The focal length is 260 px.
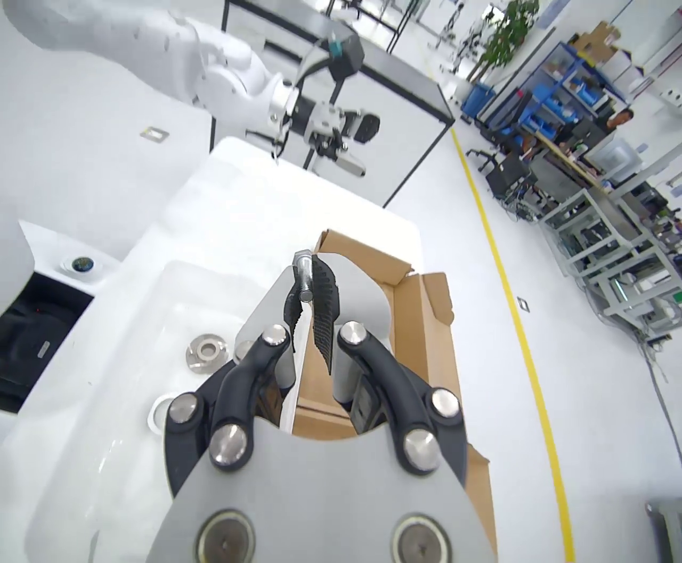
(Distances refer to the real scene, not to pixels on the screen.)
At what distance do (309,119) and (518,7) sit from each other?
18.995 feet

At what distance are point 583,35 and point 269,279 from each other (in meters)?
5.41

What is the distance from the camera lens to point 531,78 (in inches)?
152.16

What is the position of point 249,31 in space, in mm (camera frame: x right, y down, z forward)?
(-236, -726, 737)

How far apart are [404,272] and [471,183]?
308.8 centimetres

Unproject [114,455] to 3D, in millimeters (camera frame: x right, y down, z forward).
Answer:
(-239, 205, 273)

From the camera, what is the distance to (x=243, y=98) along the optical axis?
369 mm

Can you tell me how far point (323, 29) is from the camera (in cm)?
79.4

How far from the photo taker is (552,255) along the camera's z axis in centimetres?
292.0

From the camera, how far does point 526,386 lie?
1.59 m

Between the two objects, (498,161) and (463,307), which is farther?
(498,161)

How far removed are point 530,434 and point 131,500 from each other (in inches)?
76.35

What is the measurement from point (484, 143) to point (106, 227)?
5145 mm

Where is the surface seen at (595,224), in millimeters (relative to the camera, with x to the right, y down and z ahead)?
(3708, -665, 3282)

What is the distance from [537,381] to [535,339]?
0.36 m

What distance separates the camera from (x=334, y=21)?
94.1cm

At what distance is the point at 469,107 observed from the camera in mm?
4821

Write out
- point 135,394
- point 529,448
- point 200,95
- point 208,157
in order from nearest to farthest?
point 135,394, point 200,95, point 208,157, point 529,448

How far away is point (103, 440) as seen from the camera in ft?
0.90

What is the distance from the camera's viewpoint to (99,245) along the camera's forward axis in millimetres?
1036

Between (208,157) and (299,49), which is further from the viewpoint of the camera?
(299,49)

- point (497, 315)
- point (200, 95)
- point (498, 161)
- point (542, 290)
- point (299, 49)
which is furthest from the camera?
point (498, 161)

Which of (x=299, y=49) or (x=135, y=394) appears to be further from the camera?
(x=299, y=49)
